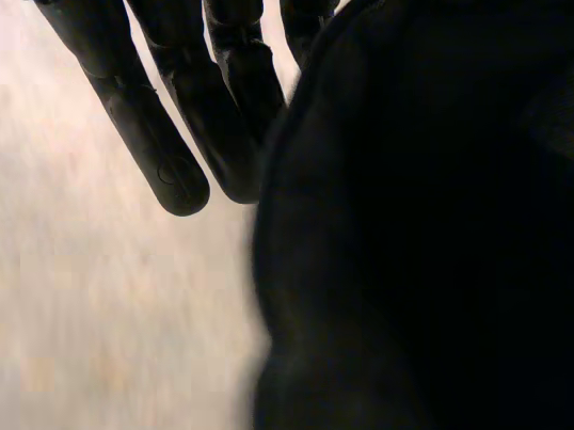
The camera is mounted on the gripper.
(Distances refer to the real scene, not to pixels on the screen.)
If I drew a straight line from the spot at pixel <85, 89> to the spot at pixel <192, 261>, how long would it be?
30.1 cm
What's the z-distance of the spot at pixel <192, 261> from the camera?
55.2 cm
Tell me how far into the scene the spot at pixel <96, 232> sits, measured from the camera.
54.8 cm
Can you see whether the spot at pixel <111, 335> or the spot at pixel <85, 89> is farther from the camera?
the spot at pixel <85, 89>
